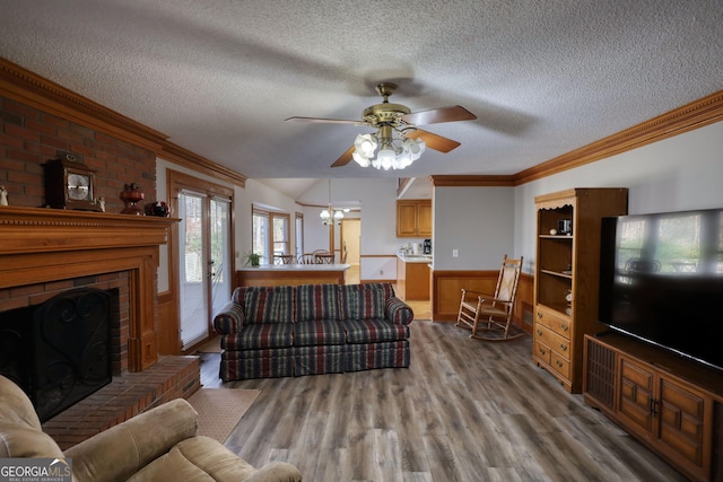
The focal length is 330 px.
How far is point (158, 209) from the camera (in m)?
2.90
